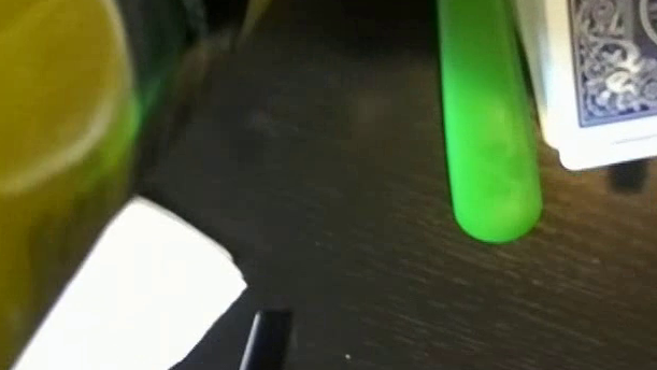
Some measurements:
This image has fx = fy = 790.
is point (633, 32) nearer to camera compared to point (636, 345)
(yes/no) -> yes
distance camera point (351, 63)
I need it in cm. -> ~19.1 centimeters
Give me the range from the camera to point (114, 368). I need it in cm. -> ~24.8 centimeters
